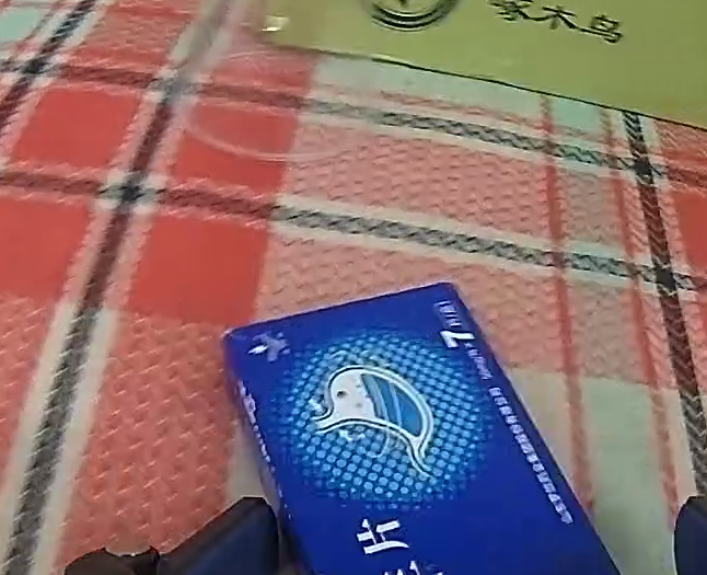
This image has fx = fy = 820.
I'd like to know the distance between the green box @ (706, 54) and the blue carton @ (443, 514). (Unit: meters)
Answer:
Approximately 0.192 meters.
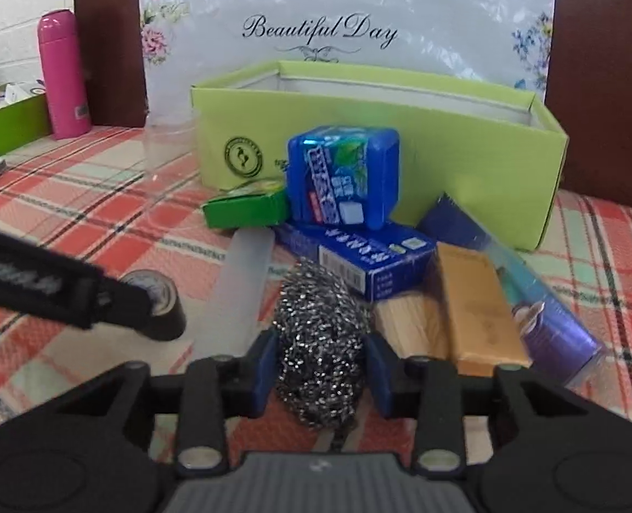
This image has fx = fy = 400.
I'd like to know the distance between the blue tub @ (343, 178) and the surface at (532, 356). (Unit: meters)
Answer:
Approximately 0.136 meters.
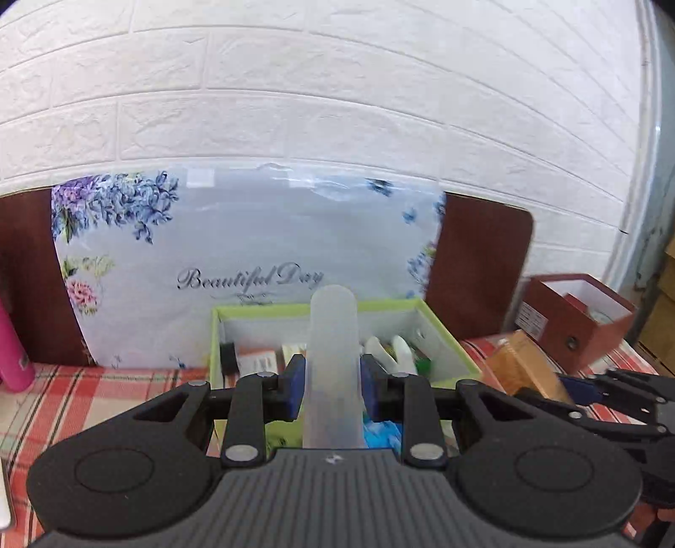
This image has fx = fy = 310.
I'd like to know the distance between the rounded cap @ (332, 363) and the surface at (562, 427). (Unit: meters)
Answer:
Approximately 0.110 meters.
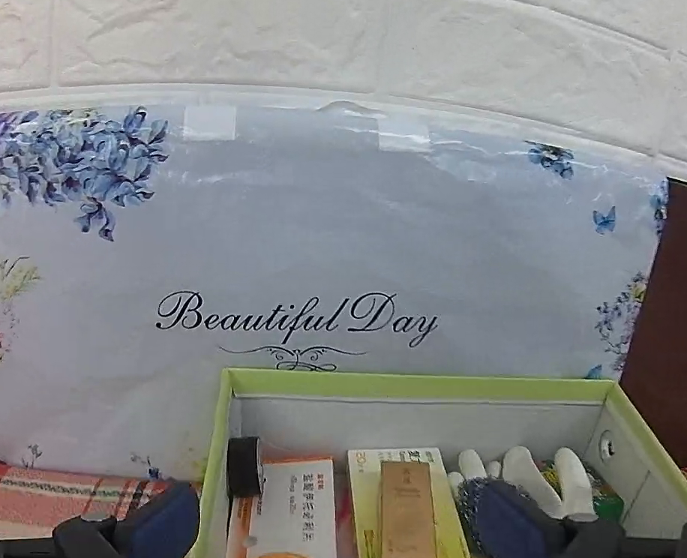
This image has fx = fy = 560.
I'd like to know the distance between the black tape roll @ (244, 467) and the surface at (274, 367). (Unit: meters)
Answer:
Approximately 0.066 meters.
